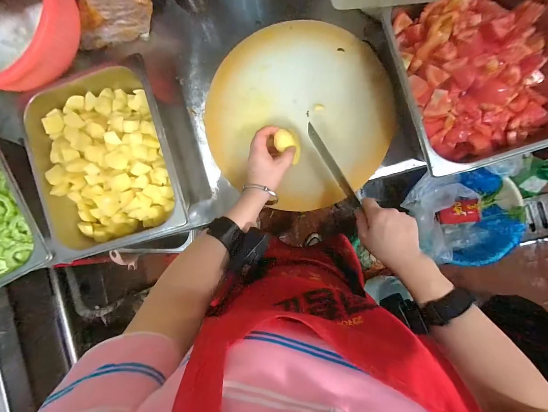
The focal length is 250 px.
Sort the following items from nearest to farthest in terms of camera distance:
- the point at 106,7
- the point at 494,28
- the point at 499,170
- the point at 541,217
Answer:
the point at 494,28 → the point at 106,7 → the point at 499,170 → the point at 541,217

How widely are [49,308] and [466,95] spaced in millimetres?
1138

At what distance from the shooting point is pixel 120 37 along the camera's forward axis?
49.0 cm

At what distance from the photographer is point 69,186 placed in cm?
46.4

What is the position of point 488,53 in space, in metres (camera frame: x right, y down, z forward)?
(0.309, -0.220, 0.361)

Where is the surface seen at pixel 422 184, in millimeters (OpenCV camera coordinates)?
(437, -64, 737)

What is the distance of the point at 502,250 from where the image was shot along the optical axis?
0.69 metres

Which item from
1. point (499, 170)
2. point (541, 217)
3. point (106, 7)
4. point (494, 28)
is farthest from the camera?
point (541, 217)

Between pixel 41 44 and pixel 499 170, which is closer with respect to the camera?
pixel 41 44

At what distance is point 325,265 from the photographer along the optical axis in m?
0.44

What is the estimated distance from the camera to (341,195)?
0.45 m

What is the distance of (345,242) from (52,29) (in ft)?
1.86

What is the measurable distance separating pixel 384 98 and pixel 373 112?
0.03 metres

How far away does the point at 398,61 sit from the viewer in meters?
0.38

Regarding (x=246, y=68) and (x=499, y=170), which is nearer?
(x=246, y=68)

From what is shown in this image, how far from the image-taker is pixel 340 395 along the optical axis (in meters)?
0.17

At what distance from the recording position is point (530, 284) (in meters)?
0.84

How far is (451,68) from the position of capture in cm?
37.0

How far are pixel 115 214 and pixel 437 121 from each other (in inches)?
23.17

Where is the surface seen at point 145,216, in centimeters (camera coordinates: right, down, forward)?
(-24.4, 2.0, 47.6)

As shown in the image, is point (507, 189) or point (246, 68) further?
point (507, 189)

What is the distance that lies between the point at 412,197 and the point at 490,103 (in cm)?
41.5

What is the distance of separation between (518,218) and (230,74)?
0.81 metres
